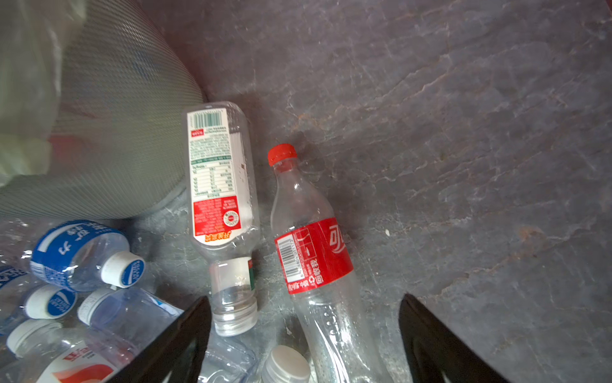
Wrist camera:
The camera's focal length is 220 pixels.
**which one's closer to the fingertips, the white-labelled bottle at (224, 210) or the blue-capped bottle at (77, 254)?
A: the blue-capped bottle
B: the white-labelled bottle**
B

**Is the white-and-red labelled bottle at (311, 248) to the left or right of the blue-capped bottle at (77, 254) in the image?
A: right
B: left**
A

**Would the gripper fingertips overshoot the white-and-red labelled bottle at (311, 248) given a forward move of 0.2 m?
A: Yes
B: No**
A

